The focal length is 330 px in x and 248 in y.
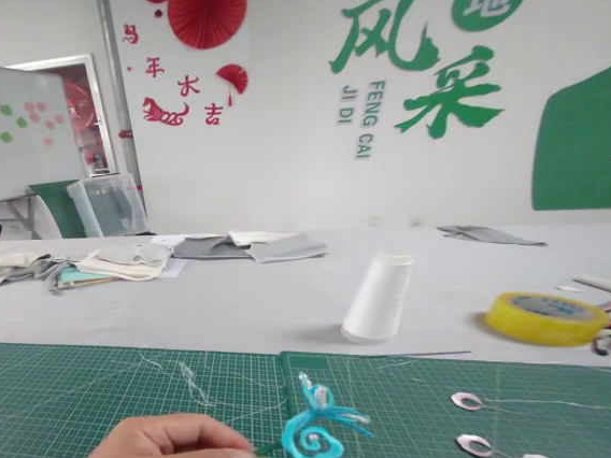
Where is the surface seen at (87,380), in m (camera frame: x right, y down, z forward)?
(-0.266, 0.252, 0.330)

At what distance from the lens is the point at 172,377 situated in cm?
36.2

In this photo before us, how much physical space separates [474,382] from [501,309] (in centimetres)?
21.4

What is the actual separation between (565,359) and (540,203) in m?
3.92

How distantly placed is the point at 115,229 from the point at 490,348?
243.4 cm

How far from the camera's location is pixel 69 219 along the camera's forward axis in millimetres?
2164

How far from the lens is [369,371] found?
0.44m

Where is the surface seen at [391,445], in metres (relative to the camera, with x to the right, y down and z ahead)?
(0.087, 0.272, 0.321)

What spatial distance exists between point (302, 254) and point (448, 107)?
8.971 ft

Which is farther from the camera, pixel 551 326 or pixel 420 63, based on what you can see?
pixel 420 63

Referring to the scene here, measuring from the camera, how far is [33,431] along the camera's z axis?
0.780 ft

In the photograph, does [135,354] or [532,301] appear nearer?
[135,354]

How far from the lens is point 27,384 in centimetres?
30.5

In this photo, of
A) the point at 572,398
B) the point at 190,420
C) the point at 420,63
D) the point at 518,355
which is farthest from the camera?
the point at 420,63

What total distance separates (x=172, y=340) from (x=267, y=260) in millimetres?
450

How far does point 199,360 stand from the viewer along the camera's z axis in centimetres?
40.6

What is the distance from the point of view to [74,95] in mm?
2545

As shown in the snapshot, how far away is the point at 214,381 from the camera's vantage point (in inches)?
14.44

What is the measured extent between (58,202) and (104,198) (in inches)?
13.35

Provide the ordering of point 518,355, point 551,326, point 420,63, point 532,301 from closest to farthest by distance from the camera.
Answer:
point 518,355 < point 551,326 < point 532,301 < point 420,63

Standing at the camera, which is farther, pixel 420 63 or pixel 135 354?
pixel 420 63

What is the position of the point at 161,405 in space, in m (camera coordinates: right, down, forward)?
(-0.149, 0.261, 0.311)

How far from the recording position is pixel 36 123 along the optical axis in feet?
7.19
